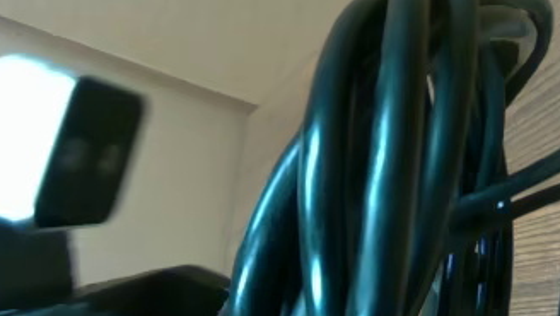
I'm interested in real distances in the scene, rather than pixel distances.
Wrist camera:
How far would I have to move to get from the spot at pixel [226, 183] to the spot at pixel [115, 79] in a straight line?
30.4 cm
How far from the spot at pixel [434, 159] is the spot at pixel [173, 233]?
104.9 cm
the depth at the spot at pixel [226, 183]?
115.1 cm
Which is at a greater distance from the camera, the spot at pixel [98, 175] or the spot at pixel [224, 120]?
the spot at pixel [224, 120]
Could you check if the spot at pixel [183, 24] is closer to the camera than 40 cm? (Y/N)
N
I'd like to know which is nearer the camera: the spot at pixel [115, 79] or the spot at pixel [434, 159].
the spot at pixel [434, 159]
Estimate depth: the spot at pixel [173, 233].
108.2 cm
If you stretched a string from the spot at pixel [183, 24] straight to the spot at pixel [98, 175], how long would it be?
82.3 cm
